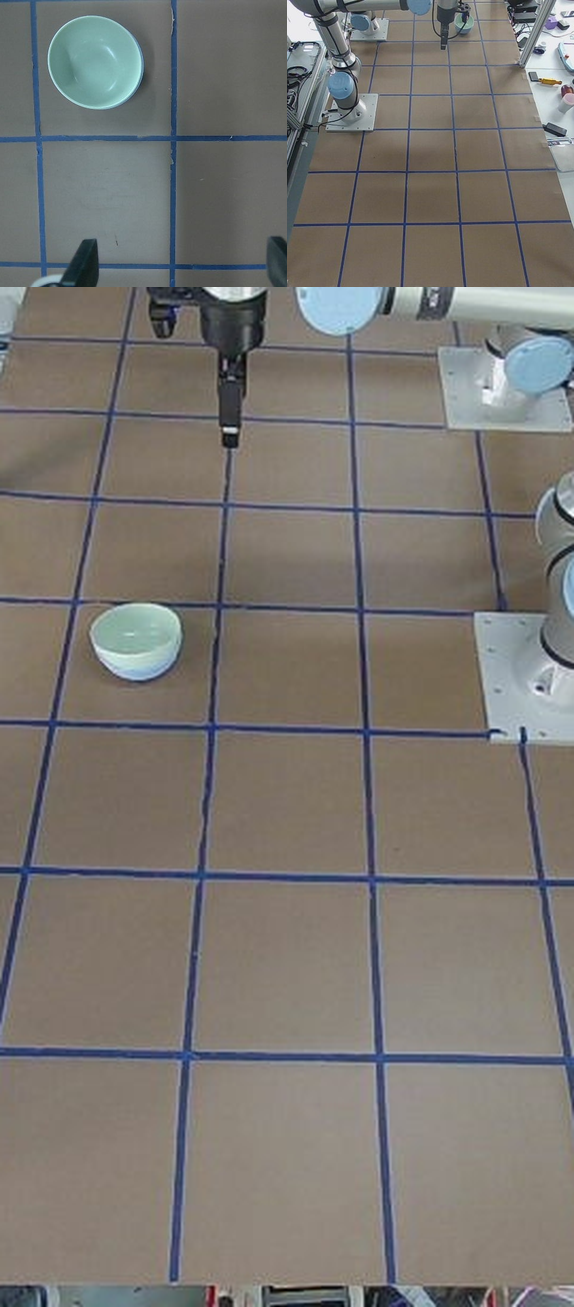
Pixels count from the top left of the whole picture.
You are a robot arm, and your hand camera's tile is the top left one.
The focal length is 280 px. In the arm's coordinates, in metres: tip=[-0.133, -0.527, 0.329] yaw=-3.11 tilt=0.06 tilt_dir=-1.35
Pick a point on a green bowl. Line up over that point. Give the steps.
Green bowl: pixel (94, 59)
Going straight down, the gripper lands at: (169, 166)
Error right in the image ≈ -0.122 m
Error up in the image ≈ 0.185 m
Image right, in the arm's axes = (cos(yaw), sin(yaw)) = (cos(-3.11), sin(-3.11)) = (-1.000, -0.032)
Image up, in the arm's axes = (-sin(yaw), cos(yaw)) = (0.032, -1.000)
Move = error right × image right + error up × image up = -0.122 × (-1.000, -0.032) + 0.185 × (0.032, -1.000) = (0.128, -0.181) m
Goal = tip + move = (-0.133, -0.527) + (0.128, -0.181) = (-0.005, -0.708) m
Length of the move = √(0.128² + (-0.181)²) = 0.222 m
Lined up to begin with (within 0.02 m)? 0.222 ≥ 0.02, so no
